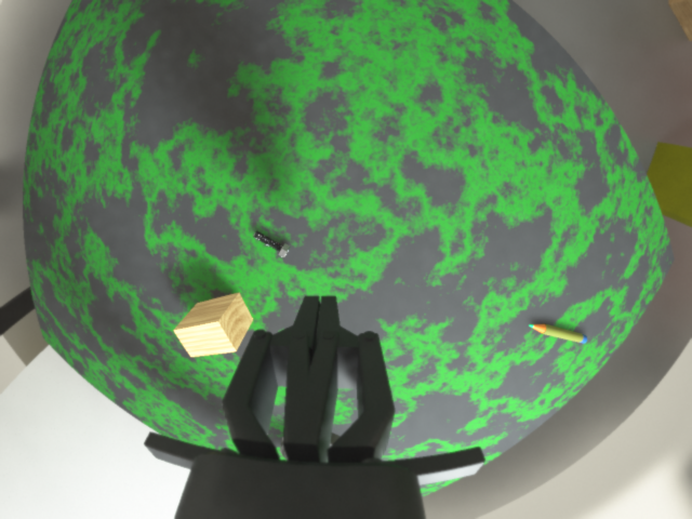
The depth of the bolt at pixel <271, 243> is 18.5 cm.
The photo places the pen at pixel <559, 332> at a depth of 20.8 cm.
Relative to the camera, the block at pixel <214, 325> sits at a depth of 17.2 cm.
